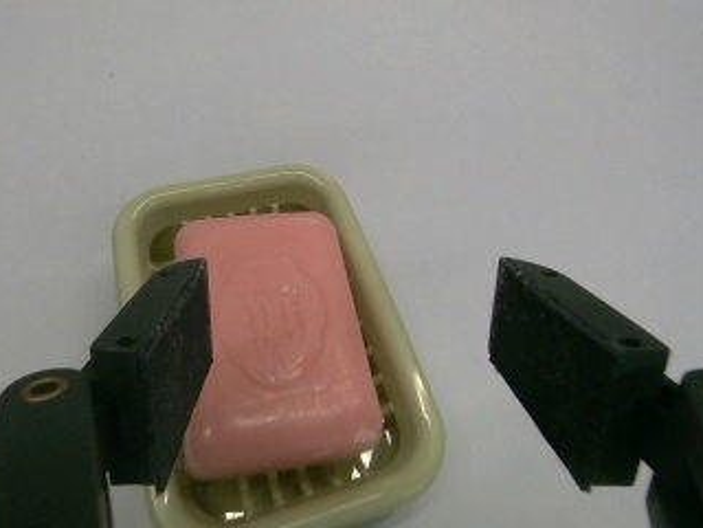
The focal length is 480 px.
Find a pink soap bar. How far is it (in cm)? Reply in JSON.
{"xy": [280, 339], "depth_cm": 13.5}
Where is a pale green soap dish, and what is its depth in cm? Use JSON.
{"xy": [130, 225], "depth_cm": 16.3}
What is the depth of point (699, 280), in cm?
21.0
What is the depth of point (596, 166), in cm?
24.3
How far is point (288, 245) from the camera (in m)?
0.151
